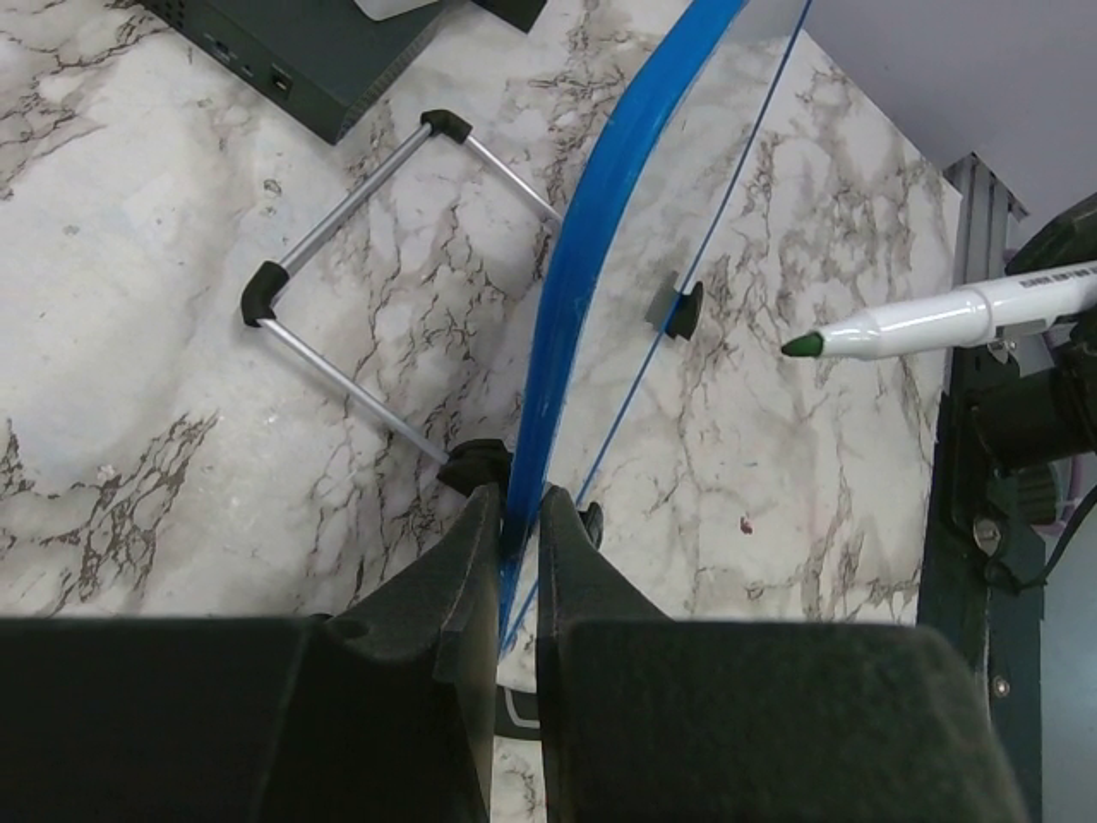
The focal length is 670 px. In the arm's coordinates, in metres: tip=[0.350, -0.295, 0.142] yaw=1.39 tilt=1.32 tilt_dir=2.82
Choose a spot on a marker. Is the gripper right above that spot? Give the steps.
Marker: at (1025, 304)
Going straight down, the gripper lands at: (378, 588)
Offset right in the image: about 0.043 m
Offset up in the image: about 0.014 m
Image right, in the arm's axes = (cos(yaw), sin(yaw)) = (cos(1.39), sin(1.39)) = (0.180, 0.984)
Image up, in the arm's axes = (-sin(yaw), cos(yaw)) = (-0.984, 0.180)
Move = offset right * image right + offset up * image up = 0.043 * (0.180, 0.984) + 0.014 * (-0.984, 0.180) = (-0.006, 0.045) m
New position = tip + move = (0.350, -0.295) + (-0.006, 0.045) = (0.344, -0.250) m
Distance to move = sqrt((-0.006)^2 + 0.045^2) = 0.045 m
Lined up (within 0.02 m)? 0.045 >= 0.02, so no
